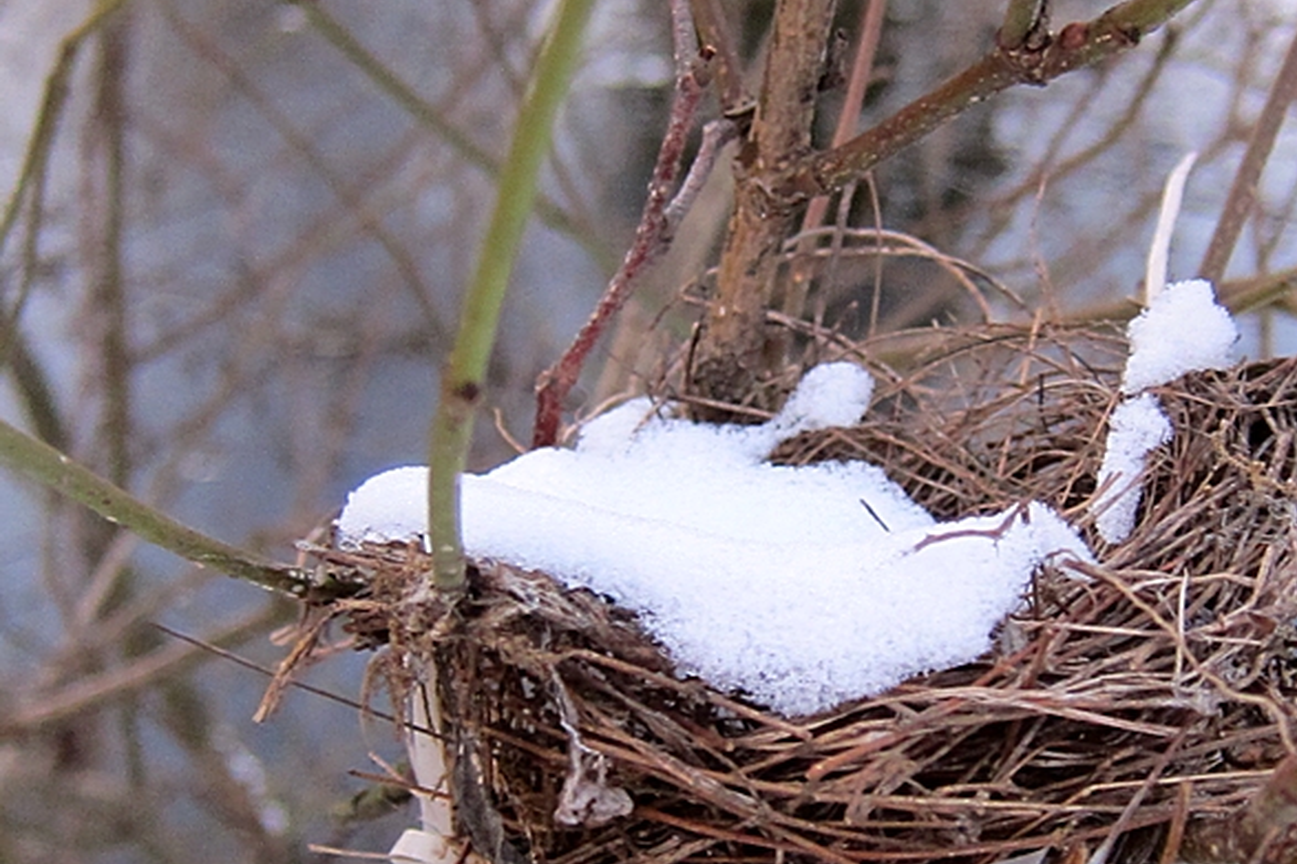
I want to know how far the thin twig at <659, 182> is from the snow on nest at <743, 549>. No need to be exact. Reply in plain English. Answer: Straight-line distance, the thin twig at <659, 182> to the snow on nest at <743, 549>: 4 cm.
From the camera, how far is the spot at pixel <1145, 690>? No need to be exact. Reply in plain English. Answer: Looking through the camera, the spot at pixel <1145, 690> is about 22 cm away.
quick q: the spot at pixel <933, 489> farther from cam than the spot at pixel <549, 644>? (yes/no) Answer: Yes.
Is the thin twig at <659, 182> more distant from the camera than 16 cm? (yes/no) Answer: Yes.
What's the 3D distance the spot at pixel <933, 489> to the spot at pixel <1145, 690>? No need to be exact. Reply in plain English. Answer: The direct distance between the spot at pixel <933, 489> and the spot at pixel <1145, 690> works out to 6 cm.
What depth does the camera see the snow on nest at <743, 549> at? No need to be exact. Reply in plain English. Answer: Relative to the camera, the snow on nest at <743, 549> sits at a depth of 23 cm.
